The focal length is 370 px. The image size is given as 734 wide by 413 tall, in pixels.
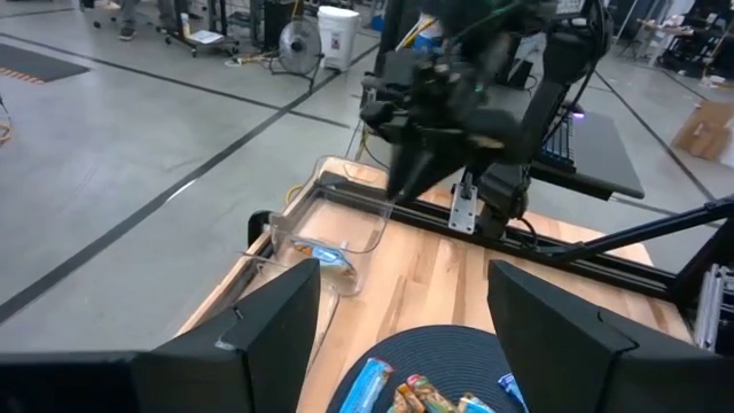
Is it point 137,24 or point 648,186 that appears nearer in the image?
point 648,186

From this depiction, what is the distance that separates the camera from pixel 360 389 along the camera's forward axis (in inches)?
17.58

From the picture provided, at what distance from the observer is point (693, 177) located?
3.123 meters

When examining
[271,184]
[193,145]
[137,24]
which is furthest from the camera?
[137,24]

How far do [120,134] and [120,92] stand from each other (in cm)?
76.8

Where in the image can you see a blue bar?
(321, 252)

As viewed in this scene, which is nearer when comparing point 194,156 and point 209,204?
point 209,204

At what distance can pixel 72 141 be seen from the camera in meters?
2.346

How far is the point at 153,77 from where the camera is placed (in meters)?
3.341

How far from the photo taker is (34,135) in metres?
2.338

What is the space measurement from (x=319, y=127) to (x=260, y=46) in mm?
1701

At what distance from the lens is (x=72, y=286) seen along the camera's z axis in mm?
1517

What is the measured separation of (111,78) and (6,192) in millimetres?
1686

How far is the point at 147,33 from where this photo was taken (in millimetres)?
4249

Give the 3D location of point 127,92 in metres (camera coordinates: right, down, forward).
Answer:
(-1.995, -0.967, 3.026)

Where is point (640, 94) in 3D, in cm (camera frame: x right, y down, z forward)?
(362.4, -154.6, 492.9)

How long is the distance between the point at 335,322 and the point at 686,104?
613.7cm

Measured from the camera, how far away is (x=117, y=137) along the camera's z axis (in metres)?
2.474
